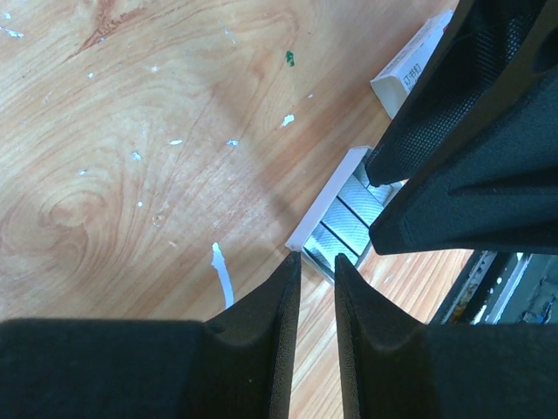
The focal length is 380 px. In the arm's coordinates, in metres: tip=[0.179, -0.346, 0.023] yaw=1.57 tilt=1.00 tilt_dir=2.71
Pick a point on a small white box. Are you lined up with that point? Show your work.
Small white box: pixel (394, 82)
Going straight down, the gripper lands at: (307, 258)
Error right in the picture ≈ 0.038 m
Error up in the picture ≈ 0.077 m
Picture right, in the arm's axes = (cos(yaw), sin(yaw)) = (cos(1.57), sin(1.57)) = (0.001, 1.000)
Picture up, in the arm's axes = (-sin(yaw), cos(yaw)) = (-1.000, 0.001)
Move = error right × picture right + error up × picture up = 0.038 × (0.001, 1.000) + 0.077 × (-1.000, 0.001) = (-0.077, 0.038) m
Target = tip + move = (0.179, -0.346) + (-0.077, 0.038) = (0.102, -0.308) m
Distance to move = √((-0.077)² + 0.038²) = 0.086 m
Lined up (within 0.02 m)? 0.086 ≥ 0.02, so no
